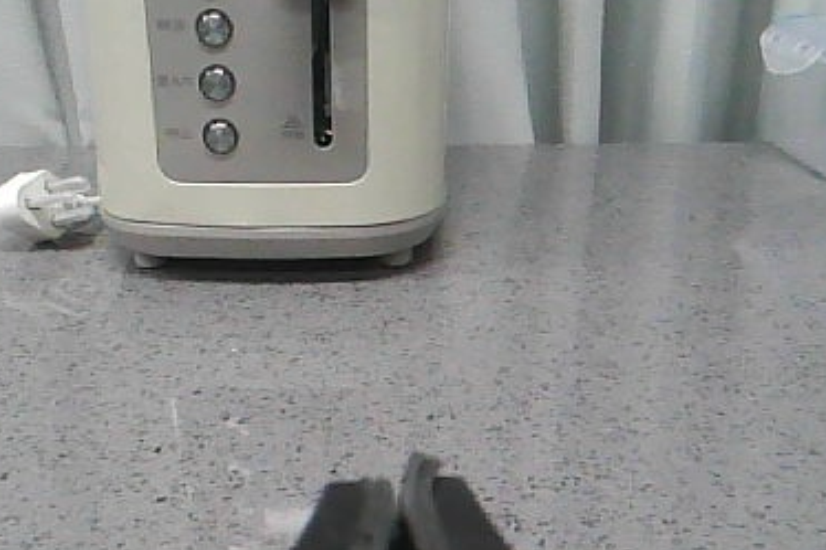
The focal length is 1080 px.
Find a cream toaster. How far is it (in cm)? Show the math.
Pixel: (263, 29)
Endpoints: (87, 41), (445, 41)
Size in pixels = 445 - 87 = 358 px
Physical size ≈ 14.0 cm
Depth = focal length * physical size / size in pixels = 1080 * 14.0 / 358 = 42.2 cm
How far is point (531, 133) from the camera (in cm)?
69.2
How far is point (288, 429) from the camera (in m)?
0.334
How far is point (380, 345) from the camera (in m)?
0.392
